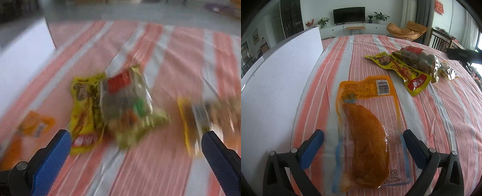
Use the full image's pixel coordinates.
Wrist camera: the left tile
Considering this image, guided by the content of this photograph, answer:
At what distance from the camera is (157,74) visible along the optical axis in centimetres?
27.3

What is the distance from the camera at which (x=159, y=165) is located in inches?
6.84

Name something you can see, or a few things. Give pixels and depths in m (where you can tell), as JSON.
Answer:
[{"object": "clear bag", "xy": [129, 103]}, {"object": "orange-brown packet", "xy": [227, 117], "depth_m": 0.171}, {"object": "yellow packet", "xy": [84, 111], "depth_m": 0.225}, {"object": "chicken pack", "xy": [32, 130], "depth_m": 0.237}]

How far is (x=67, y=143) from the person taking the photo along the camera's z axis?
0.362 ft

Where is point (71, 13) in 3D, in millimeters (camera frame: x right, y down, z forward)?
(-856, -1393, 2375)

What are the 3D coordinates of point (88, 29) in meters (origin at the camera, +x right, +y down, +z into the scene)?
(-0.101, -0.205, 0.458)

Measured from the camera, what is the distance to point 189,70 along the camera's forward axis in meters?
0.268

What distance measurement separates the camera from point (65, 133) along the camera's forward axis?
11.0 centimetres

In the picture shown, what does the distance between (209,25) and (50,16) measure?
260.2 centimetres

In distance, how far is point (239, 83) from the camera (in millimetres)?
226

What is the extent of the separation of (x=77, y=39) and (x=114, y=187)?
15.02 inches

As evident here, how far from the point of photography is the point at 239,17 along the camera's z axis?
152.6 centimetres

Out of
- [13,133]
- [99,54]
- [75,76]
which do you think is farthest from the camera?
[99,54]

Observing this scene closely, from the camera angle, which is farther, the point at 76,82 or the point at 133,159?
the point at 76,82

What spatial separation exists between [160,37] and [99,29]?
0.183 m

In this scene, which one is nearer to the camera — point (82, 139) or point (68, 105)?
point (82, 139)

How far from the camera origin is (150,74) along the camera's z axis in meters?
0.277

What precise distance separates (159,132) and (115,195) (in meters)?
0.097
